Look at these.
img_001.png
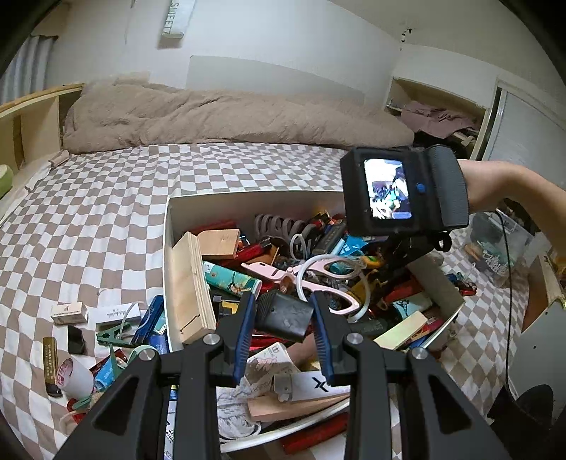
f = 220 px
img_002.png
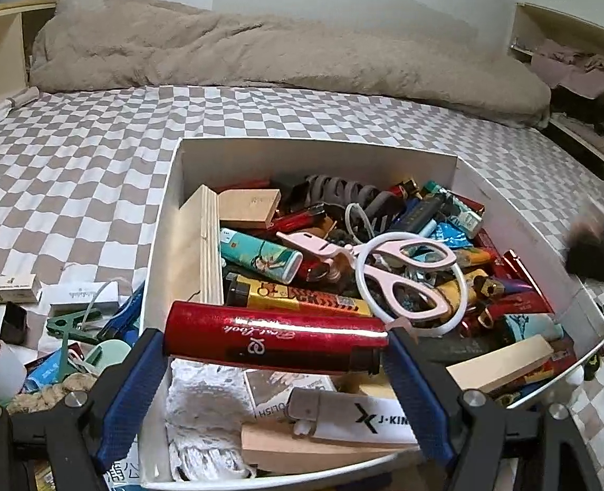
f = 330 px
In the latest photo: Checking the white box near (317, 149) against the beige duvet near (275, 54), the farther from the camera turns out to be the beige duvet.
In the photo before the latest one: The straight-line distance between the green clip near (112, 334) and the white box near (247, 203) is 24.8 centimeters.
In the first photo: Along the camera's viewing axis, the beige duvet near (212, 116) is 76.6 centimeters out.
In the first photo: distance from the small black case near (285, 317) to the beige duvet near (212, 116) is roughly 91.9 centimeters
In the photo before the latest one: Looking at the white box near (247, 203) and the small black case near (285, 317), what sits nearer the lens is the small black case.
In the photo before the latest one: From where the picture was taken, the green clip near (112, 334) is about 18.3 centimeters away.
